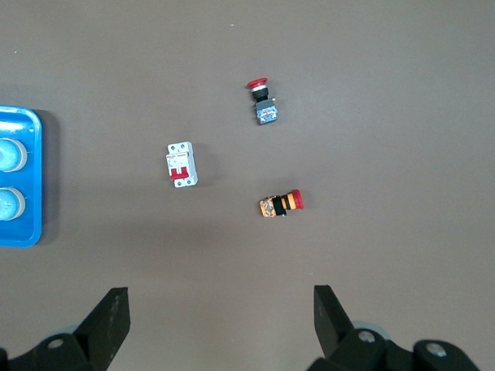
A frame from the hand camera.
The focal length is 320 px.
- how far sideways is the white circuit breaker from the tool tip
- Left 8.9 centimeters
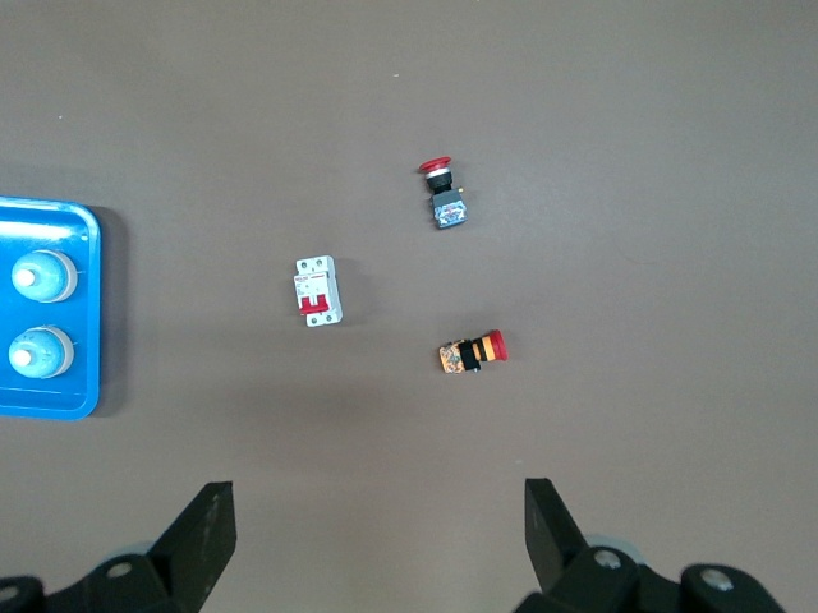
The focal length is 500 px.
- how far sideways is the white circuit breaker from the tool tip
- Left 9.0 centimeters
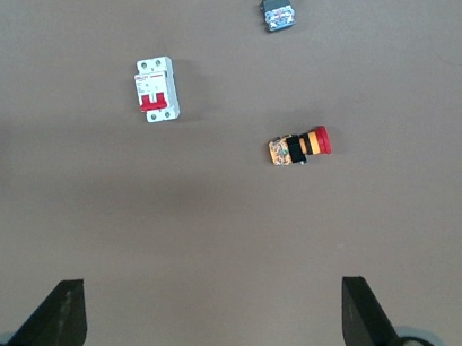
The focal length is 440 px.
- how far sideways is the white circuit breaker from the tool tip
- Left 8.8 centimeters
